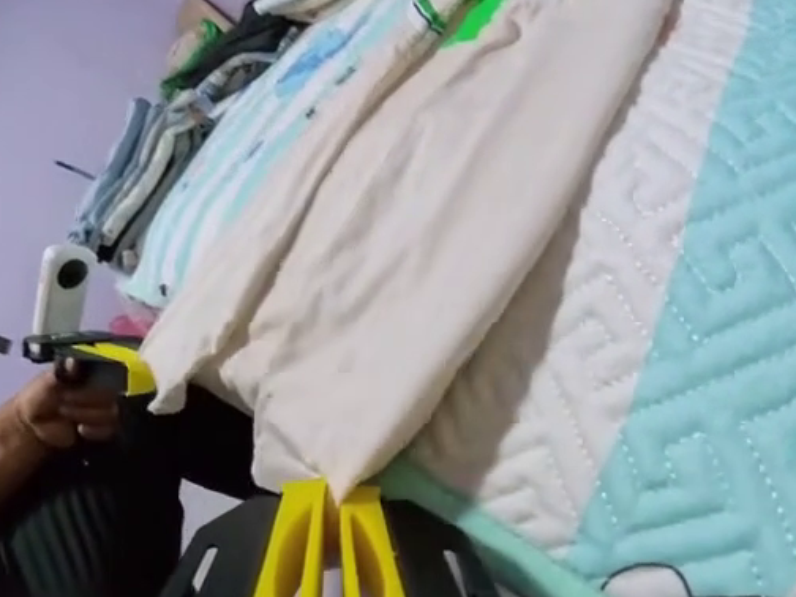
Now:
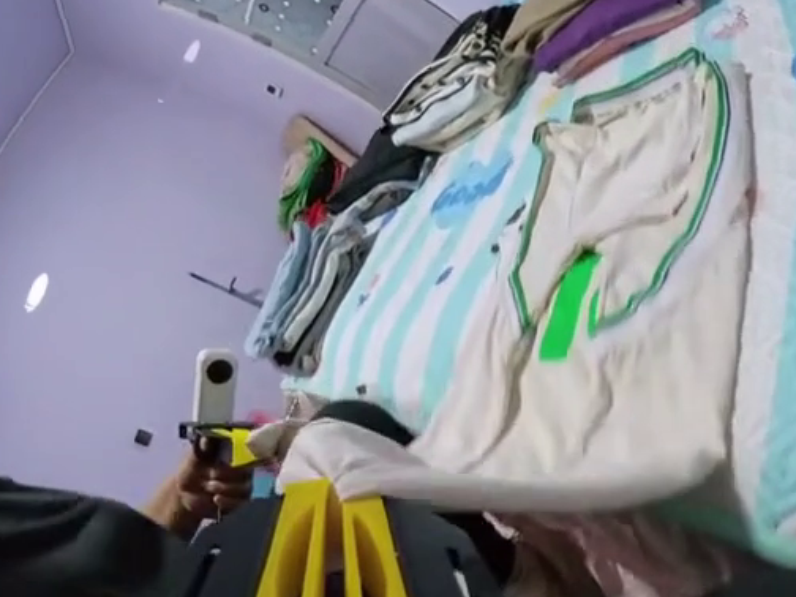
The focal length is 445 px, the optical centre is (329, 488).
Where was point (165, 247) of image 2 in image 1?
[32, 133]
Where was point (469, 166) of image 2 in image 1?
[329, 34]
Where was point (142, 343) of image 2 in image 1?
[2, 239]
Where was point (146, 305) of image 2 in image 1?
[7, 197]
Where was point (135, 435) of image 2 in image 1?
out of view
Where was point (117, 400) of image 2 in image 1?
out of view
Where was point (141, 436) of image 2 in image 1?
out of view
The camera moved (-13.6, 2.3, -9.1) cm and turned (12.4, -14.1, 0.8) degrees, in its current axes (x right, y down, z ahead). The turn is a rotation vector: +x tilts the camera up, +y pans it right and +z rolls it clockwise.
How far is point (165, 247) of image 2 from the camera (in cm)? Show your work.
Same point in image 1: (32, 133)
Lens distortion: too large to triangulate
Estimated depth ≈ 264.8 cm
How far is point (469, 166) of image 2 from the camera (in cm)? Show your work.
Same point in image 1: (329, 34)
Lens distortion: too large to triangulate
Estimated depth ≈ 66.7 cm
